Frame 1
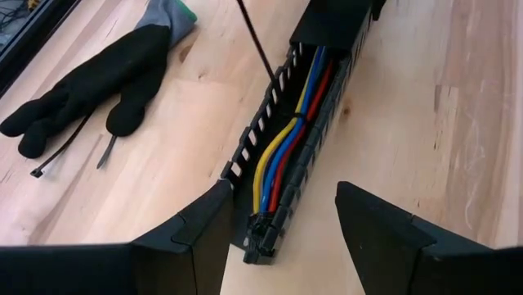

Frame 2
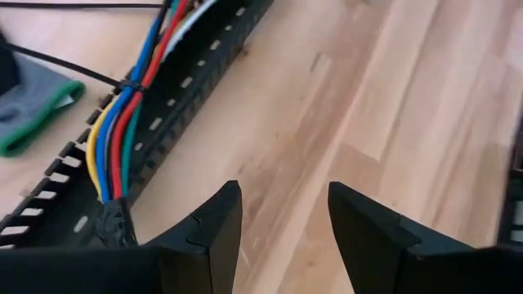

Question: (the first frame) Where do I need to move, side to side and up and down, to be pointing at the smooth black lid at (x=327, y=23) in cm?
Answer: right by 3.9 and up by 7.8

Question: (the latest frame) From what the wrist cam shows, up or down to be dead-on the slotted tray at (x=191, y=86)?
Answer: up

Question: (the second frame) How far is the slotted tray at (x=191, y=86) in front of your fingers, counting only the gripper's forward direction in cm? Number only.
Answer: 13.9

